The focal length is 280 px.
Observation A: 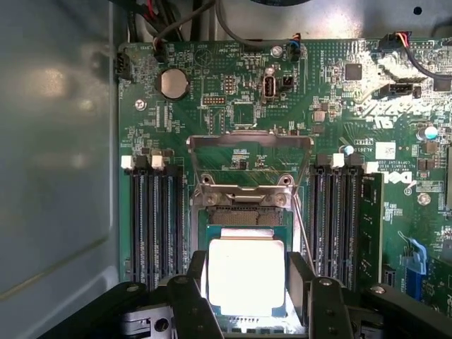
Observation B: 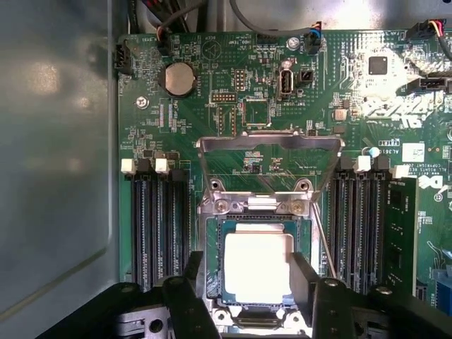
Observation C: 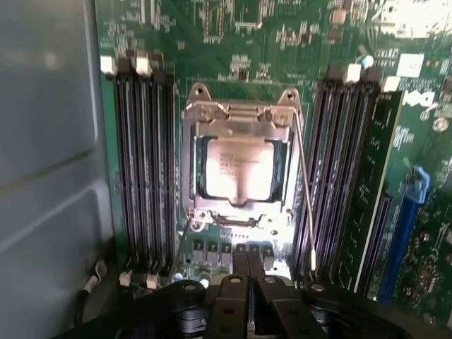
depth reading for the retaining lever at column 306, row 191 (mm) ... 187
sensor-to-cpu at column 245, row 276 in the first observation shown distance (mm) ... 140
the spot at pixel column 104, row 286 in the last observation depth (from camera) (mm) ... 206
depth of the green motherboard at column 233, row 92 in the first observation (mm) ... 193
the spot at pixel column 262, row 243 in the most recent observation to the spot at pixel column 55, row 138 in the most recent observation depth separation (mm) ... 63
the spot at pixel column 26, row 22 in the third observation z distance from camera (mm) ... 118
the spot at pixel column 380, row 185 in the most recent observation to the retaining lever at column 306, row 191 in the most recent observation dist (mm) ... 48
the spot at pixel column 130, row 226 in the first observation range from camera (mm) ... 198
